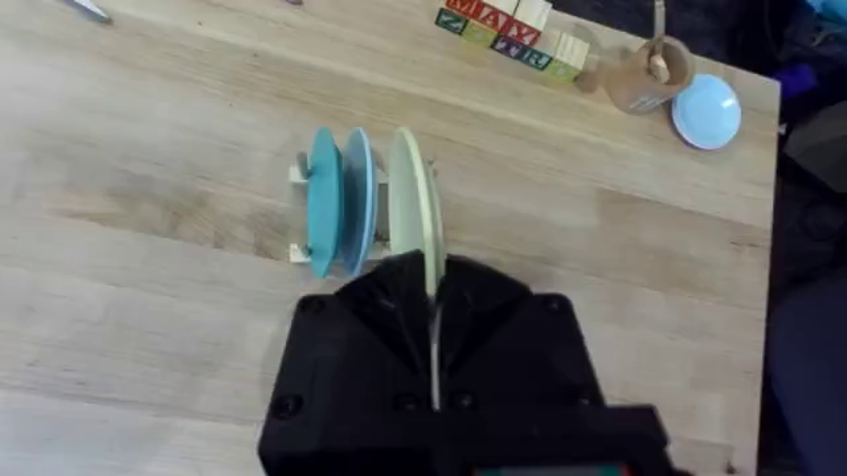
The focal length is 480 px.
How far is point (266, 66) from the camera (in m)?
0.437
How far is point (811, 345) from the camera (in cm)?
93.9
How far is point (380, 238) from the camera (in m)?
0.421
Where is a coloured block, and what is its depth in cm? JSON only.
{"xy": [478, 33], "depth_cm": 46.9}
